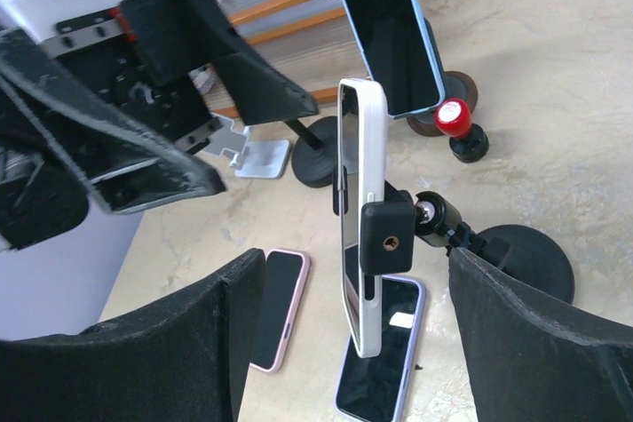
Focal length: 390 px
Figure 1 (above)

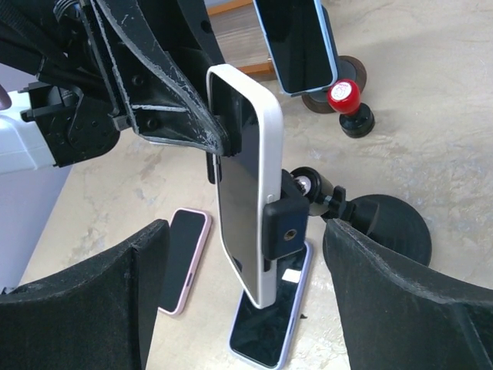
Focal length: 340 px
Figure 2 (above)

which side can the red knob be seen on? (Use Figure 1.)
right
